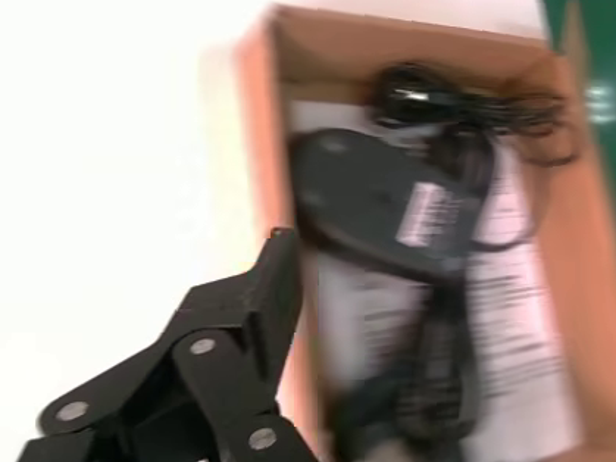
1. How far does the point at (378, 272) lie from the point of view of this shot, in inches?
12.5
2. How far does the point at (288, 78) lie from the point of view of this shot, in inches?
12.9
3. How far does the white printed sheet at (521, 305) lie from the point of view of this shot, in inches?
14.0
4. How far does the point at (437, 256) lie from the point of view of this shot, in inches?
12.3
5. How far does the point at (494, 128) lie from the point of view of this shot, in inches?
14.4
6. How far does the point at (318, 233) lie from the point of view of this shot, in inches?
11.9
7. How far does the camera sit from the point at (431, 190), in inches?
12.7
8. Distance between the point at (318, 233) and the white printed sheet at (521, 305) please
[inches]
5.3
